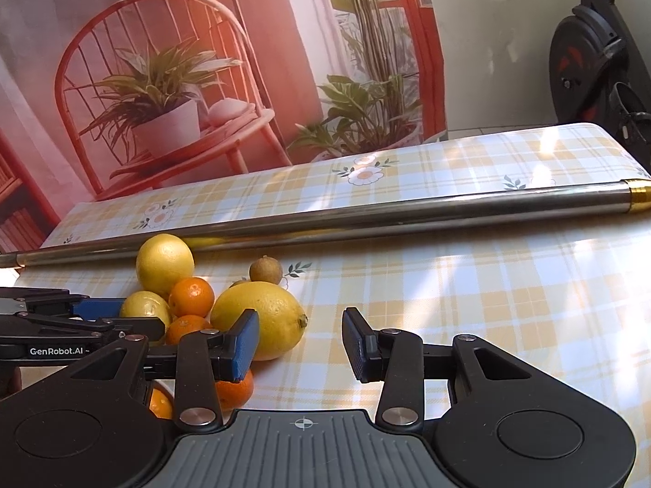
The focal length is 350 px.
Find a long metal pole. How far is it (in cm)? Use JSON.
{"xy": [383, 219], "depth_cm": 27.0}
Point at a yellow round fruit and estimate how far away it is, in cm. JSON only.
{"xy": [283, 319], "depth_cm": 20.4}
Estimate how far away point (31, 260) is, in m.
0.450
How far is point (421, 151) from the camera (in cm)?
37.5
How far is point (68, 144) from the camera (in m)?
0.567
